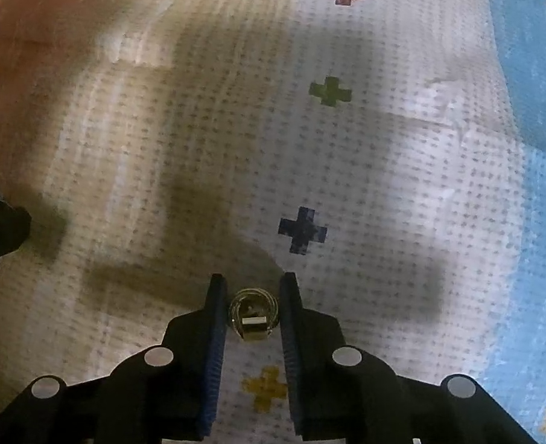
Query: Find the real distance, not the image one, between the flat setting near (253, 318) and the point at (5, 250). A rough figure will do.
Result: approx. 4 in
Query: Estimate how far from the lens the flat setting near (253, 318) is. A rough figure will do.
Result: approx. 5 in
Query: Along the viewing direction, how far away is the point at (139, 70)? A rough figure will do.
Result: approx. 5 in
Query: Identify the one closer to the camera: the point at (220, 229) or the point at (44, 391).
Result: the point at (44, 391)
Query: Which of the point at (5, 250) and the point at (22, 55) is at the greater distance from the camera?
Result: the point at (22, 55)
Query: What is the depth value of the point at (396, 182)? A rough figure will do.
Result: approx. 5 in
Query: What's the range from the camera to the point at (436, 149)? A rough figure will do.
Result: approx. 5 in
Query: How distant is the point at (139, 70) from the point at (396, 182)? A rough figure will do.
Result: approx. 4 in
